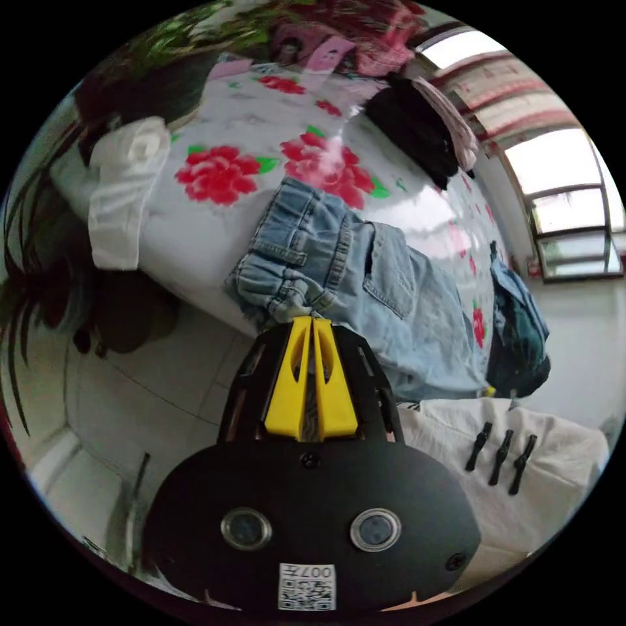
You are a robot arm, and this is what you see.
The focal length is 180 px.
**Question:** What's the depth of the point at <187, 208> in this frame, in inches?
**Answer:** 7.5 in.

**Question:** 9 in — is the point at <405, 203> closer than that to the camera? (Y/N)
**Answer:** N.

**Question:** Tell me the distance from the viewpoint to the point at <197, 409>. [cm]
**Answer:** 92.1 cm.

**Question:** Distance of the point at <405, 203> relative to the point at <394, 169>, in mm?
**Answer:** 127 mm.

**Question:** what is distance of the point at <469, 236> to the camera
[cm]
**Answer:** 62.3 cm.

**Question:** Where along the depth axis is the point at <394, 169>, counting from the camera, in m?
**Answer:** 0.390 m.

